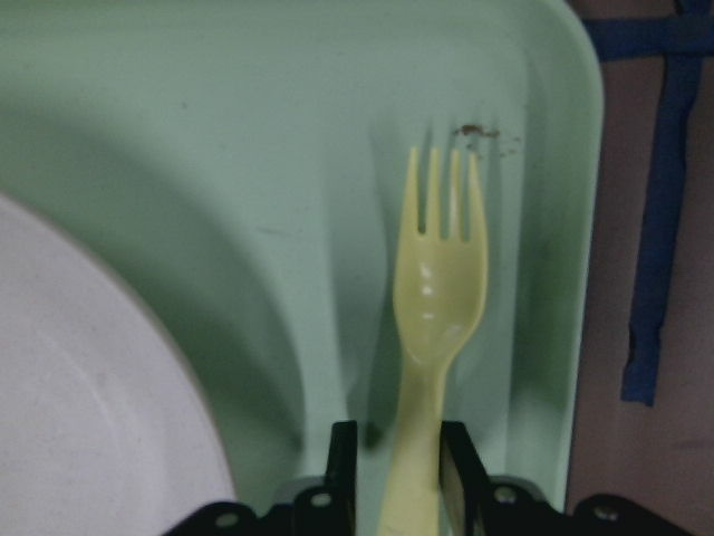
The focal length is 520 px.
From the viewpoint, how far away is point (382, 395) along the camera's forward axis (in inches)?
6.21

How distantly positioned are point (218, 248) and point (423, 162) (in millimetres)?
62

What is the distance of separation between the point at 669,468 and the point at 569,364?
55 mm

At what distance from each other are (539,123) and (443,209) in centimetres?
3.3

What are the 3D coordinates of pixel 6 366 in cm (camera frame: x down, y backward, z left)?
(2.9, -15.2, 10.4)

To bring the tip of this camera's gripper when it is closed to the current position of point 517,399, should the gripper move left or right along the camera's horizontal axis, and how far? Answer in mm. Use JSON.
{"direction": "right", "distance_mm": 35}

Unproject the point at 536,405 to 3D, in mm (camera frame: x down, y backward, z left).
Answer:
(41, -154, -53)

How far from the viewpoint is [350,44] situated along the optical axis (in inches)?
5.20

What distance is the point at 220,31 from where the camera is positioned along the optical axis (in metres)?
0.132

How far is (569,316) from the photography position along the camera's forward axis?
14.5 cm

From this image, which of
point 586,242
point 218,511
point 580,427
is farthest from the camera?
point 580,427

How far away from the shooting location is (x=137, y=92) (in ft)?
0.445

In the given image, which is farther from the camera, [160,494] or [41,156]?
[160,494]

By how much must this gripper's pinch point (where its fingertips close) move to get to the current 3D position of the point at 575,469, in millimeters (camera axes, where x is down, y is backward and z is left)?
(5, -3, -56)

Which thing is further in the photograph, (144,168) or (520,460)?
(520,460)

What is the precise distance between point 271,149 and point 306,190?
1.4cm

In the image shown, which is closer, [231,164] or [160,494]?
[231,164]

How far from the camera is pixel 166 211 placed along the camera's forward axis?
0.144m

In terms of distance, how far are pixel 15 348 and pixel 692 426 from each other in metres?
0.205

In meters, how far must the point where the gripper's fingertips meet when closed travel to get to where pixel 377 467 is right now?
0.008

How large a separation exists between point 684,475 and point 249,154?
0.166 meters

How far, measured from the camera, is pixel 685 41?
0.433ft

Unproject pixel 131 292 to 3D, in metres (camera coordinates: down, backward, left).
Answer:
(0.006, -0.140, 0.061)

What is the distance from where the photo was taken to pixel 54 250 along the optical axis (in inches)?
5.33

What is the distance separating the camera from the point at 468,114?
0.136 metres

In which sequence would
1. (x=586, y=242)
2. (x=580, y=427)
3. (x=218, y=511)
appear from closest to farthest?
(x=218, y=511)
(x=586, y=242)
(x=580, y=427)
